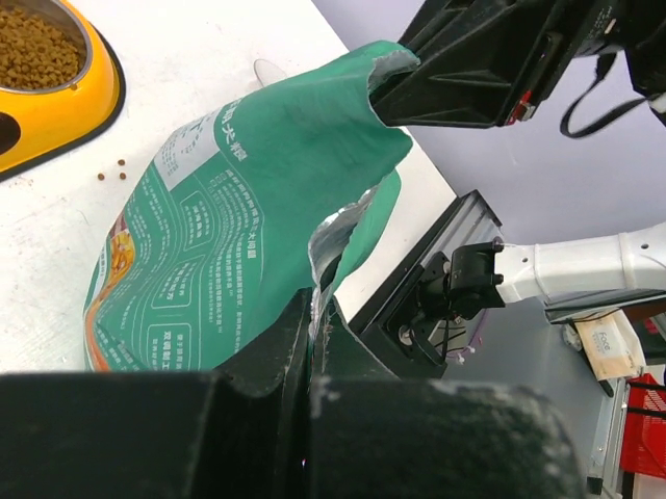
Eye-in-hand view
Give a pixel on the feeder, and its distance along the optical axis in inches. <73, 104>, 16.3 inches
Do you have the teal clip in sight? no
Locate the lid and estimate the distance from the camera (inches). no lid in view
